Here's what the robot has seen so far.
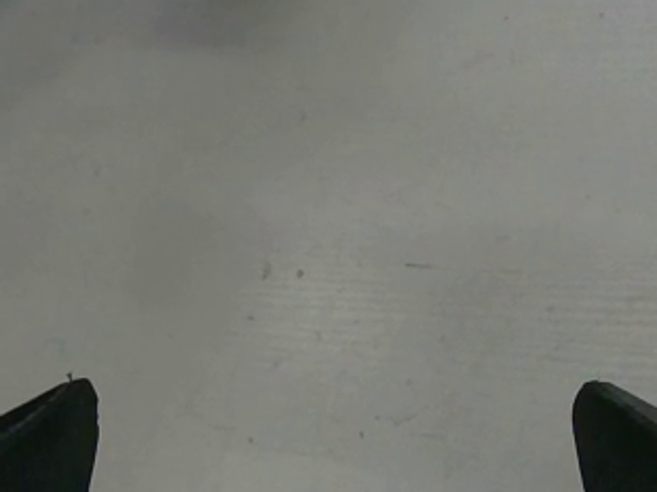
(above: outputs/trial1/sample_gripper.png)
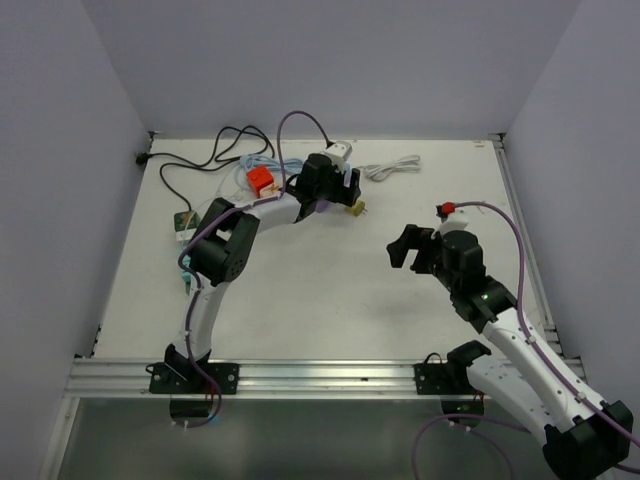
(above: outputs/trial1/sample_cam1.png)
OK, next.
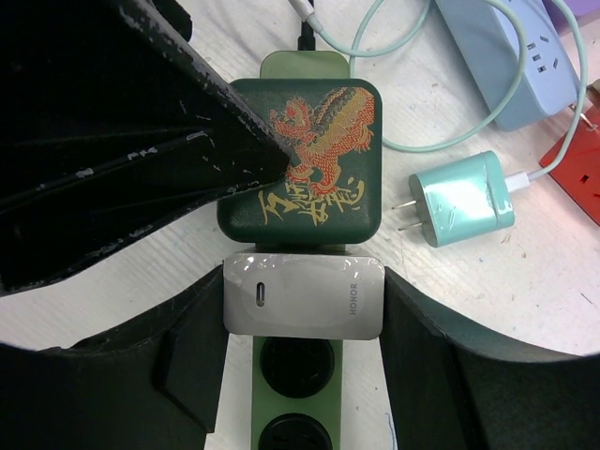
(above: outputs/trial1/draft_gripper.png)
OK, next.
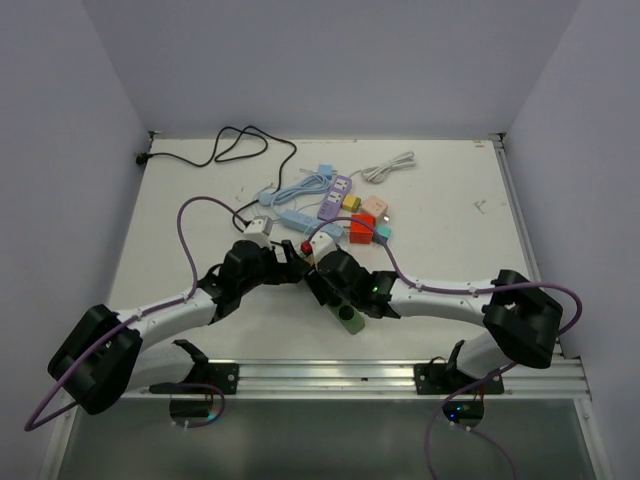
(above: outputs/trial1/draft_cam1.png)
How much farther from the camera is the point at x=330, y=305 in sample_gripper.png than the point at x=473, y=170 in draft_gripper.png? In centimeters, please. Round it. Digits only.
13

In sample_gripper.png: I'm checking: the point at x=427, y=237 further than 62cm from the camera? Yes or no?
No.

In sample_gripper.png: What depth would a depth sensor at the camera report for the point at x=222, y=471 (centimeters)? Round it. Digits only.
32

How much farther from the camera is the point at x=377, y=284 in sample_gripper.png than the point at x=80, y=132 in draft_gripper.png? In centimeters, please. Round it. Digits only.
25

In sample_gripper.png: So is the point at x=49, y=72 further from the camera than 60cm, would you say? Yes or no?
No.

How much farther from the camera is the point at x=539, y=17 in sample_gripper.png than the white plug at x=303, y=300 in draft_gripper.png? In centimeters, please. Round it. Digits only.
19

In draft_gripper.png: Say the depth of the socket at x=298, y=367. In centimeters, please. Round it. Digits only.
17

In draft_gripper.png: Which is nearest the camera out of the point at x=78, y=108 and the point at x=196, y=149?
point at x=78, y=108

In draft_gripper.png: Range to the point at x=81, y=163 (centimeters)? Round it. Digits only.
7

